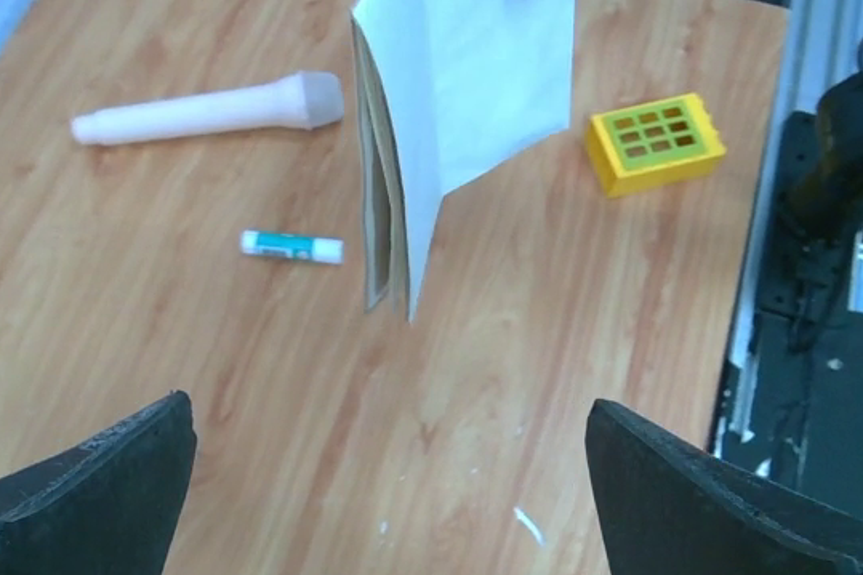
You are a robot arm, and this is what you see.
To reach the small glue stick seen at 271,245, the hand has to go left.
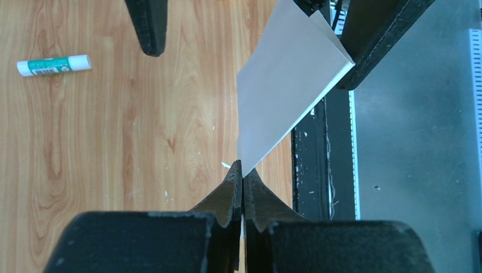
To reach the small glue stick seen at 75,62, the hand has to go left.
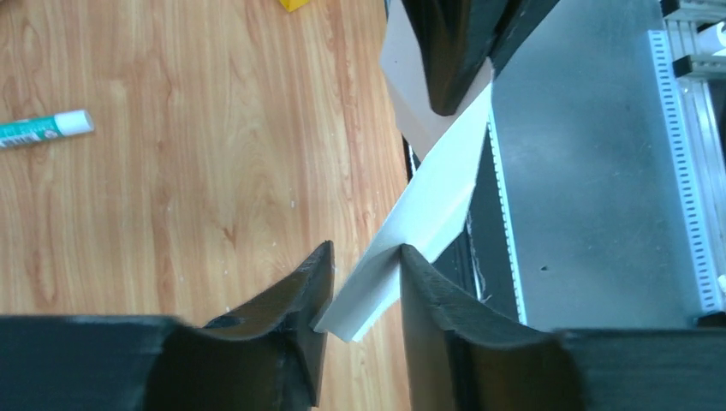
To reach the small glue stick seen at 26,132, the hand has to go left.
